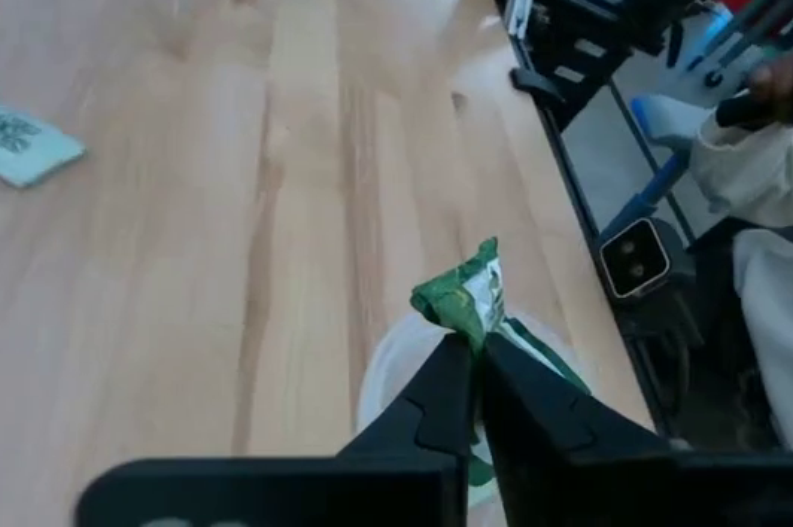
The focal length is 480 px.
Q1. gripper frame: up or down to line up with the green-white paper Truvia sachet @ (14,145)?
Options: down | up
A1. up

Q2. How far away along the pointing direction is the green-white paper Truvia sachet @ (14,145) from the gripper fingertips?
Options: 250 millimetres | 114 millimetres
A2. 114 millimetres

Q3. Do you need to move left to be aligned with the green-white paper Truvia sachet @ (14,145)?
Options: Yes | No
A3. Yes

